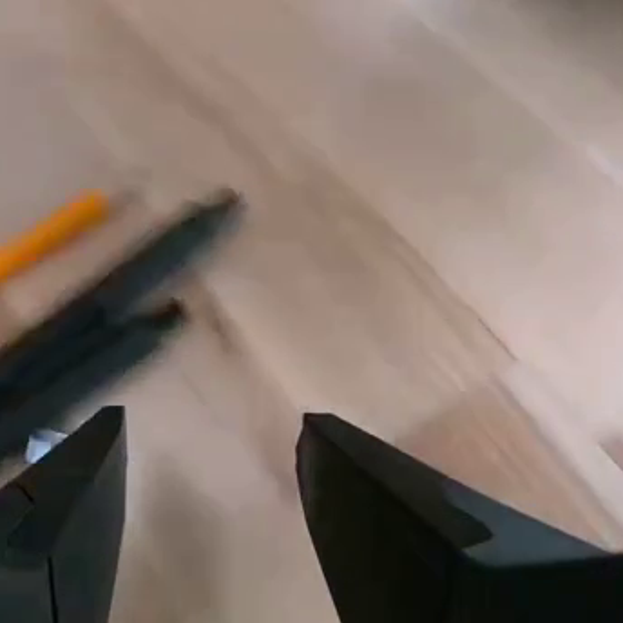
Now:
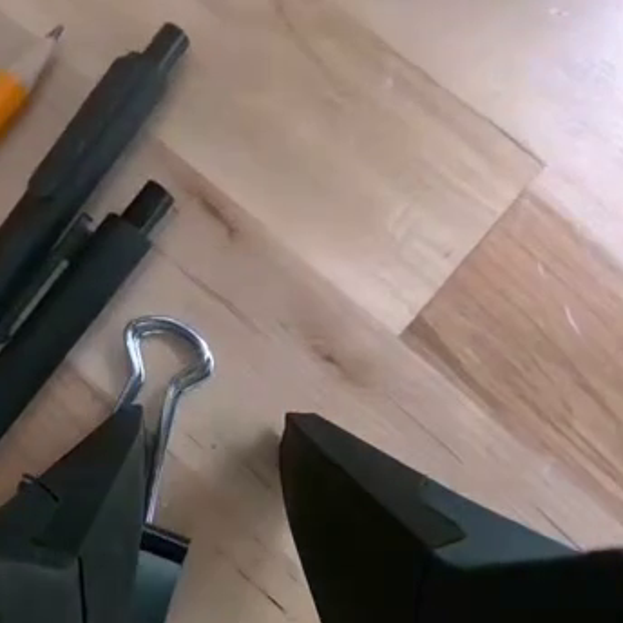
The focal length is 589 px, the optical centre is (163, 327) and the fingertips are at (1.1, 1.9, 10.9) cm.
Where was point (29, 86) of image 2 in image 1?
[113, 209]
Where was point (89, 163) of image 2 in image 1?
[135, 274]
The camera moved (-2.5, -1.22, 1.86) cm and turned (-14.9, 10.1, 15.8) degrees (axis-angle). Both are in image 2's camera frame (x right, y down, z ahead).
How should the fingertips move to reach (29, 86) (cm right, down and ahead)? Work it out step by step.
In image 1: (113, 209)
Lens distortion: small
Corrected for the turn = (113, 209) rotated by (14.9, -10.1, -15.8) degrees = (-61, 67)
Shift in x = -61 - 29 = -90 px
Pixels from centre = -61 - 163 = -224 px
Depth = (focal length * move right - pixels from centre * move ahead) / shift = (589 * (-2.5) - (-224) * 1.86) / (-90) = (-1472.5 - (-416.64)) / (-90) = -1055.86 / (-90) = 11.7 cm
Right of the camera = (x - centre x) * depth / focal length = (29 - 163) * 11.7 / 589 = -2.7 cm
Down from the camera = (y - centre y) * depth / focal length = (86 - 327) * 11.7 / 589 = -4.8 cm
From the fingertips = (right, down, depth) - fingertips = (-2.7, -4.8, 11.7) - (1.1, 1.9, 10.9) = (-3.8, -6.7, 0.8) cm
Between the fingers? no
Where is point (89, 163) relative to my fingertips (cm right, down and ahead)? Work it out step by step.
In image 1: (135, 274)
Lens distortion: small
Corrected for the turn = (135, 274) rotated by (14.9, -10.1, -15.8) degrees = (-12, 136)
Shift in x = -12 - 89 = -101 px
Pixels from centre = -12 - 163 = -175 px
Depth = (focal length * move right - pixels from centre * move ahead) / shift = (589 * (-2.5) - (-175) * 1.86) / (-101) = (-1472.5 - (-325.5)) / (-101) = -1147 / (-101) = 11.4 cm
Right of the camera = (x - centre x) * depth / focal length = (89 - 163) * 11.4 / 589 = -1.4 cm
Down from the camera = (y - centre y) * depth / focal length = (163 - 327) * 11.4 / 589 = -3.2 cm
From the fingertips = (right, down, depth) - fingertips = (-1.4, -3.2, 11.4) - (1.1, 1.9, 10.9) = (-2.5, -5.1, 0.5) cm
Between the fingers? no
